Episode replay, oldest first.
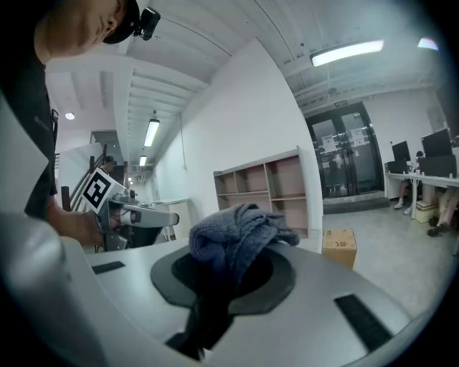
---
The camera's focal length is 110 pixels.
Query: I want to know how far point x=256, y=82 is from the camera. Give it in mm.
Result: roughly 857 millimetres
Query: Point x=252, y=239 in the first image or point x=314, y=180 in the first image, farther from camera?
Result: point x=314, y=180 in the first image
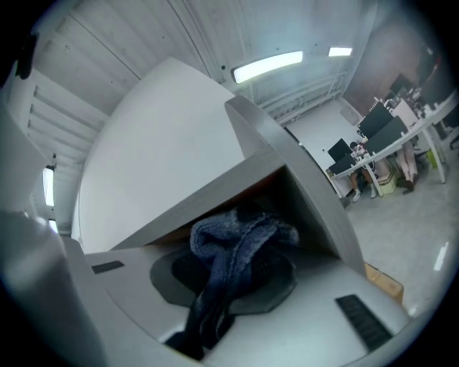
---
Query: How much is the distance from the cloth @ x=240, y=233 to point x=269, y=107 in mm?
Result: roughly 2717 millimetres
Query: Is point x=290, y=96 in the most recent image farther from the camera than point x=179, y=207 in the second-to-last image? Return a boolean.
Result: true
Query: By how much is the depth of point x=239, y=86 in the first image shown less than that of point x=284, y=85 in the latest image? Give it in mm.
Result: 705 millimetres
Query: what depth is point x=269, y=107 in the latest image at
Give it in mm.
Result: roughly 2041 millimetres
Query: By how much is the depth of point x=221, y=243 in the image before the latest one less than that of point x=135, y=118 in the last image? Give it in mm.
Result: 331 millimetres
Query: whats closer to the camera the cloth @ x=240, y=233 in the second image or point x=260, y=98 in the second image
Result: the cloth @ x=240, y=233 in the second image
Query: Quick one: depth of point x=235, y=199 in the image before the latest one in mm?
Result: roughly 1184 millimetres
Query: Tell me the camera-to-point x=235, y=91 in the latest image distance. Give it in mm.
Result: roughly 1393 millimetres
